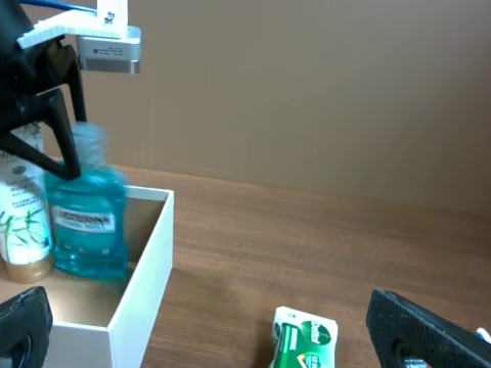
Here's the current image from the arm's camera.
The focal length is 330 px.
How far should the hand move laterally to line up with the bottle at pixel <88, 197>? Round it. Left: 12 centimetres.
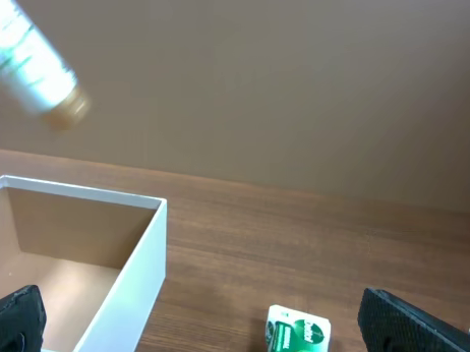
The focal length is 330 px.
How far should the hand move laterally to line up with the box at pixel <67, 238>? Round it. Left: 17 centimetres.
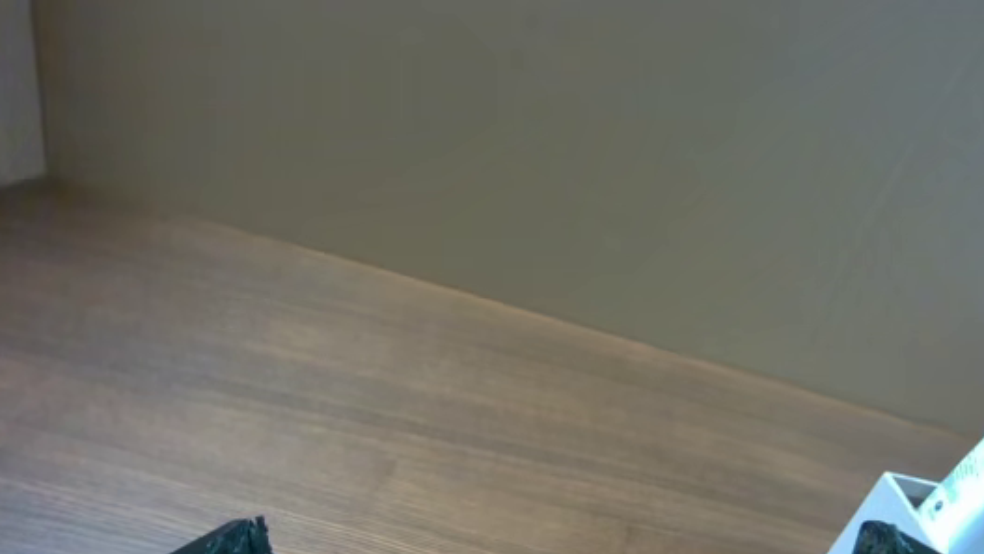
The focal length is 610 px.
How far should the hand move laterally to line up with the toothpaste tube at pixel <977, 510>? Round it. Right: 22 centimetres.
